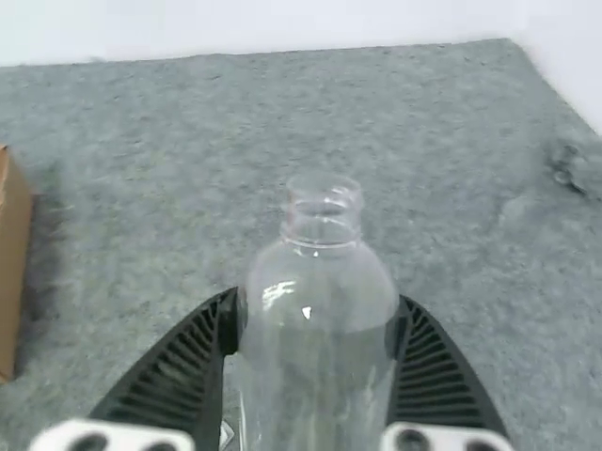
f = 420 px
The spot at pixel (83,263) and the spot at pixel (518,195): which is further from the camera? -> The spot at pixel (518,195) lies farther out.
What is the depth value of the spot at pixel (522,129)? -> About 44.8 cm.
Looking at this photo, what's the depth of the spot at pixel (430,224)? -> It's roughly 36.3 cm from the lens.
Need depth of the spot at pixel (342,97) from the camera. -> I'd estimate 45.3 cm.
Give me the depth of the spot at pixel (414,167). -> Looks like 40.0 cm.
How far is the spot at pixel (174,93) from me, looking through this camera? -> The camera is 43.0 cm from the spot at pixel (174,93).
